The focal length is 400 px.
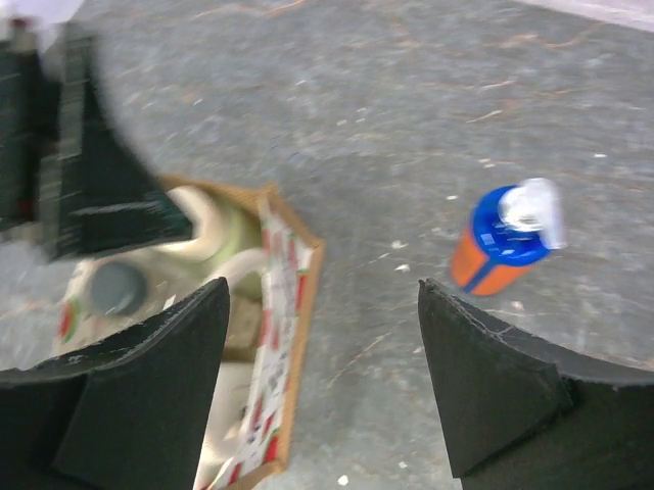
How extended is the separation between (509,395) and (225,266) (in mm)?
215

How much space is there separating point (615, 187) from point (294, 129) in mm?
339

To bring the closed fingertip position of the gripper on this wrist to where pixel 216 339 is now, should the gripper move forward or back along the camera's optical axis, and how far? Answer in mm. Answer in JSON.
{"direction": "back", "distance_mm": 19}

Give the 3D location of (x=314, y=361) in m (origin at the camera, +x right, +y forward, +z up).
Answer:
(-0.012, 0.388, -0.113)

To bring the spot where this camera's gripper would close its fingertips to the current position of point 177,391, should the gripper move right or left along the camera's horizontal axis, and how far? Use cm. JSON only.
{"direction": "left", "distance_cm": 3.5}

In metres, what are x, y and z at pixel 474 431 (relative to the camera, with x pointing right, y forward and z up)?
(0.035, 0.094, -0.044)

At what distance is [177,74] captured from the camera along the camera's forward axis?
522mm

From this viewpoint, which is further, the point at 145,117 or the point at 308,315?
the point at 145,117

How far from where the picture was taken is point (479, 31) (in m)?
0.460

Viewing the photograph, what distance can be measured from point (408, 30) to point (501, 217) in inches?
13.11

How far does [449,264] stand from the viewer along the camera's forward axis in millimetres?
392

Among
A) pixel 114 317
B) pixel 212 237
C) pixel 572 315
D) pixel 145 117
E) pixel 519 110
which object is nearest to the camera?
pixel 114 317

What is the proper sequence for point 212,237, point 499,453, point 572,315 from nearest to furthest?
point 499,453 < point 212,237 < point 572,315

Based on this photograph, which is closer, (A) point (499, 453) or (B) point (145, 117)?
(A) point (499, 453)

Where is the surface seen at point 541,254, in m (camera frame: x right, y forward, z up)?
(0.135, 0.250, -0.005)

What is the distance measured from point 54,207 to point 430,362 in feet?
0.539

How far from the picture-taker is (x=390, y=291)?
0.394 m

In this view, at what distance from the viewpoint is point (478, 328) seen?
0.317 ft

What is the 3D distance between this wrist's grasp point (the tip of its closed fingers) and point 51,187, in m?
0.123

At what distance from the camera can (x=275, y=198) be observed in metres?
0.292

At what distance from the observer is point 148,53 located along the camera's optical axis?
0.542 metres

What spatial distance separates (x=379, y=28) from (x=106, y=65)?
376 millimetres

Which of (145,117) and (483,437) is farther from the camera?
(145,117)

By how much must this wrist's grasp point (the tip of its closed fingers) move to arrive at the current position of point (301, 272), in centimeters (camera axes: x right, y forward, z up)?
(-2.3, 24.5, -0.9)

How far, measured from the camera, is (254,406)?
0.825 feet

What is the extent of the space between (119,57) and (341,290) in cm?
45.6

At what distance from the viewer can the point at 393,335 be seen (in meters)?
0.382
